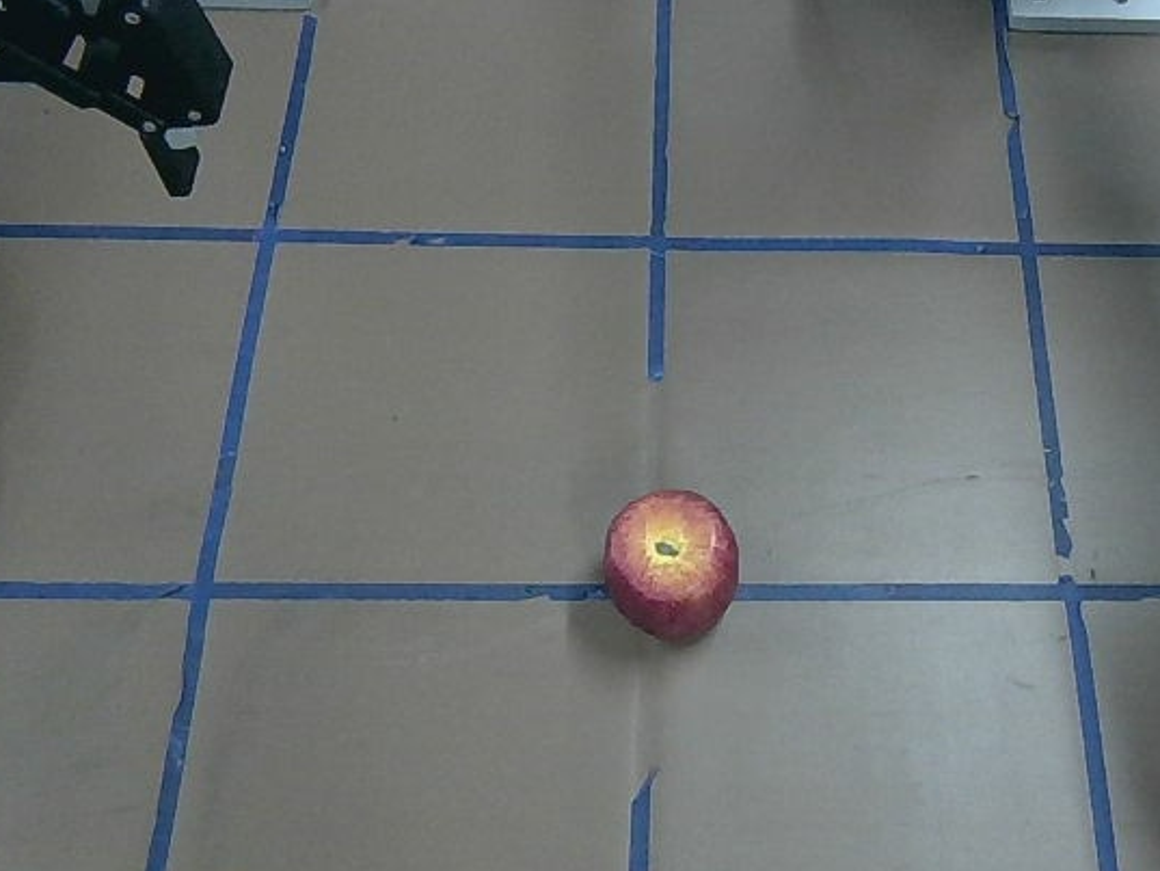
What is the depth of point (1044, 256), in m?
0.98
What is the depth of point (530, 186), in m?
0.99
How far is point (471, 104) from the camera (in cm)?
102.7
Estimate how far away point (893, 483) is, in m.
0.89
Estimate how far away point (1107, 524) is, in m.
0.89
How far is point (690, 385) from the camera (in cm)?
92.0
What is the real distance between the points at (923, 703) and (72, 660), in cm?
46.4
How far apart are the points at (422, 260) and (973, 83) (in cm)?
39.6
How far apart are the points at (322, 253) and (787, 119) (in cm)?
32.0
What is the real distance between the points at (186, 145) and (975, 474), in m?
0.50
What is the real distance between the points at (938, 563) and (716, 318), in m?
0.21
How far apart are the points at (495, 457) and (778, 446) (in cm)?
16.8
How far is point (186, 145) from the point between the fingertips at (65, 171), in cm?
6.2
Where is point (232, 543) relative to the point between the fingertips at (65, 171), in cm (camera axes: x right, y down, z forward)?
-3.7, 17.5, 28.0
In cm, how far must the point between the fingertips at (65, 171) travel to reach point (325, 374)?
34.2
